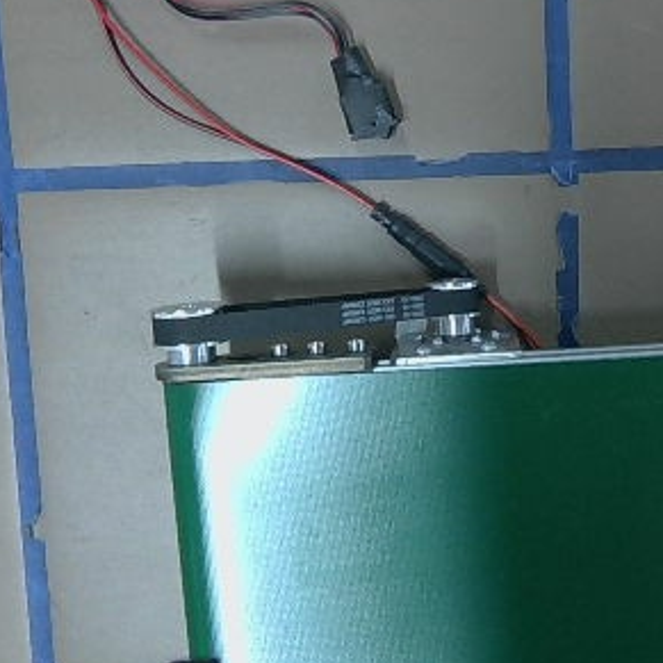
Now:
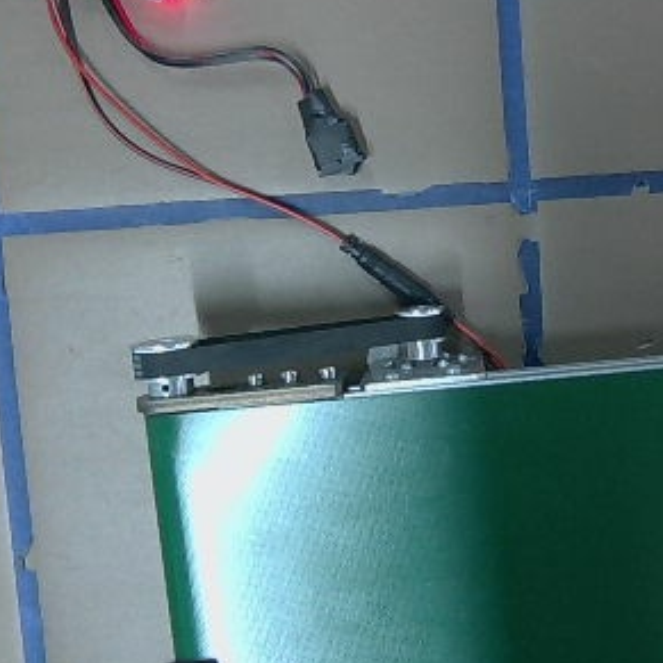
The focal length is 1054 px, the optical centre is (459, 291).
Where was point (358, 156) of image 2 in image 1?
[393, 119]
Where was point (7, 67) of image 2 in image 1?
[28, 14]
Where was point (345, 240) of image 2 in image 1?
[375, 207]
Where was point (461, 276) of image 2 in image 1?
[496, 249]
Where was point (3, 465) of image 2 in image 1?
[13, 430]
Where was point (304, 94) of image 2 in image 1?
[338, 53]
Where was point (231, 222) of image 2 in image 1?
[257, 184]
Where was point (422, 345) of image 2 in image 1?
[454, 319]
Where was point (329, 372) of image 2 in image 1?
[357, 344]
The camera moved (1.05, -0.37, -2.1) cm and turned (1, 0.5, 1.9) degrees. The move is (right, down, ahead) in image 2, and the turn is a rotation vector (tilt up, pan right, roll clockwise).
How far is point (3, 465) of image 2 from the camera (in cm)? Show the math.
In image 1: (13, 430)
Lens distortion: small
Without the rotation = (13, 430) rotated by (-1, -0.5, -1.9) degrees = (6, 464)
Parallax in x = 6 - 3 = 3 px, too small to triangulate
Depth ~ 48.7 cm
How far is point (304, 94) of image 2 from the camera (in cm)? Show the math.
In image 1: (338, 53)
Lens distortion: small
Without the rotation = (338, 53) rotated by (-1, -0.5, -1.9) degrees = (322, 76)
Parallax in x = 322 - 304 = 18 px
Pixels from centre = 322 - 459 = -137 px
Depth = (focal length * move right - pixels from centre * move ahead) / parallax = (1054 * 1.05 - (-137) * (-2.1)) / 18 = (1106.7 - 287.7) / 18 = 819 / 18 = 45.5 cm
